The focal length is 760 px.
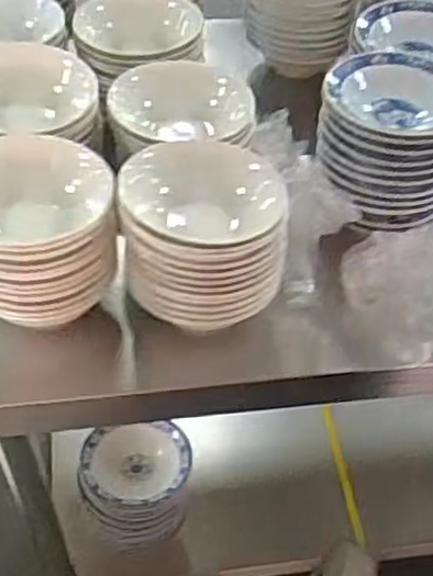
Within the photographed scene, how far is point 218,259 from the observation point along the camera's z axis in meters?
0.77

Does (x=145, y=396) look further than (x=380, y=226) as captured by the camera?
No

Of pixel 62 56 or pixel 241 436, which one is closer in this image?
pixel 62 56

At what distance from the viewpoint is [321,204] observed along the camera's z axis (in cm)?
90.8

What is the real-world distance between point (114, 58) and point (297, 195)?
1.032ft

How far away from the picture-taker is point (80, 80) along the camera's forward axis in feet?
3.08

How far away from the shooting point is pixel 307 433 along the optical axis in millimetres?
1410

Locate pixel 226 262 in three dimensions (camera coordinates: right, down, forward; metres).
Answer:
(0.011, -0.025, 0.774)

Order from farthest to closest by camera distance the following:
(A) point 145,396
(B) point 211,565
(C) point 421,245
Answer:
(B) point 211,565 → (C) point 421,245 → (A) point 145,396

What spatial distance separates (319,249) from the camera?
939mm

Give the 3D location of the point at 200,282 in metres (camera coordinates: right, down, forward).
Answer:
(-0.016, -0.005, 0.781)

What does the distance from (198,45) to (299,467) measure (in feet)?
2.66

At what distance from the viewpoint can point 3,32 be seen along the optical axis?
110.4 centimetres

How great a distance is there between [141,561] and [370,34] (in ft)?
3.01

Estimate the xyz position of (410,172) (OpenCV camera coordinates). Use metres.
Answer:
(0.231, -0.136, 0.912)

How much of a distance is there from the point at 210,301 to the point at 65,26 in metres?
0.53

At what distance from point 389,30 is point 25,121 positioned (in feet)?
1.67

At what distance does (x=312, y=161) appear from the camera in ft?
3.07

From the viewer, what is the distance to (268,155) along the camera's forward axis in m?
0.94

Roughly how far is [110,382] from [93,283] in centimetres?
10.8

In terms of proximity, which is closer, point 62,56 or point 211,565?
point 62,56

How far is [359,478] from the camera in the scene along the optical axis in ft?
4.59

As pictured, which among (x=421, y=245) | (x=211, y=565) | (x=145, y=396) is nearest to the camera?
(x=145, y=396)
